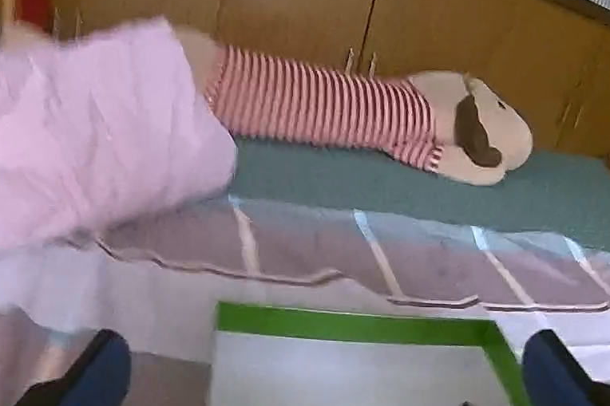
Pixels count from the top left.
Q1. which is nearer, the pink quilt or the red-striped shirt
Reply in plain English.
A1. The pink quilt, by the look of it.

Q2. real length of the red-striped shirt? A rough figure will do. Reply in plain English.
A2. It comes to about 492 mm.

